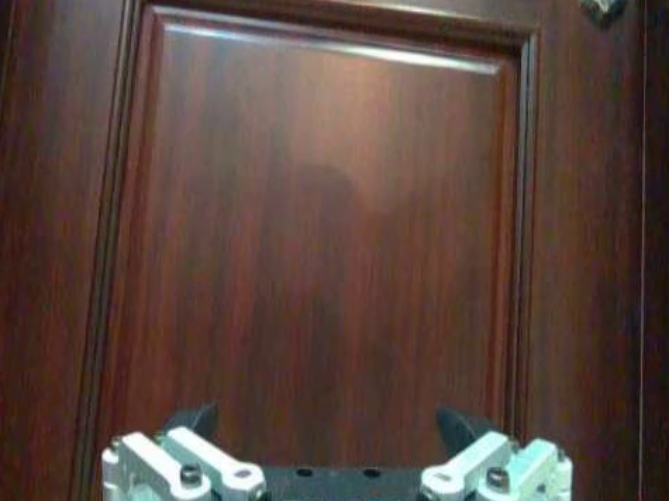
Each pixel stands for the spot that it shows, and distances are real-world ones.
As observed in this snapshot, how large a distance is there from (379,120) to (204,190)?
0.19 m

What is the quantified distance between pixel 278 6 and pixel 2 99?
291 mm

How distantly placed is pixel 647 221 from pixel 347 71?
0.33 meters

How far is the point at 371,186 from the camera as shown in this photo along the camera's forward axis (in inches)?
19.14

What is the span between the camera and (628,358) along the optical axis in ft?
1.59

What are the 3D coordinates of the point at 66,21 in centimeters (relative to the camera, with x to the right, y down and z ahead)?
(-28.2, -18.1, 47.1)

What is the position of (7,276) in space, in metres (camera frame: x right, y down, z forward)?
(-0.323, 0.019, 0.434)

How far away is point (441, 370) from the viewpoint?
0.47m

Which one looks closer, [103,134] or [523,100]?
[103,134]

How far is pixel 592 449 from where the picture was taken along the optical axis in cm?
47.3

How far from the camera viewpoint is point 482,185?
49.7 centimetres

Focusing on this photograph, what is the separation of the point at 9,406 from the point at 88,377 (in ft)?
0.25

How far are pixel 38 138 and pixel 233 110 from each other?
7.83 inches

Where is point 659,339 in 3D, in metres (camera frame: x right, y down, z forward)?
(0.313, 0.065, 0.462)

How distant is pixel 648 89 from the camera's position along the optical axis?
19.92 inches

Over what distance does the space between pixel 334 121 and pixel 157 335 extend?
0.809 feet

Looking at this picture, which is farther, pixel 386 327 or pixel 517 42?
pixel 517 42

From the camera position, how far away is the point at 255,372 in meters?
0.46

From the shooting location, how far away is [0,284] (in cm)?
43.2

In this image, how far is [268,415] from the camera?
0.45m

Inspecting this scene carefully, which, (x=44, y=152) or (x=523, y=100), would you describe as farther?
(x=523, y=100)
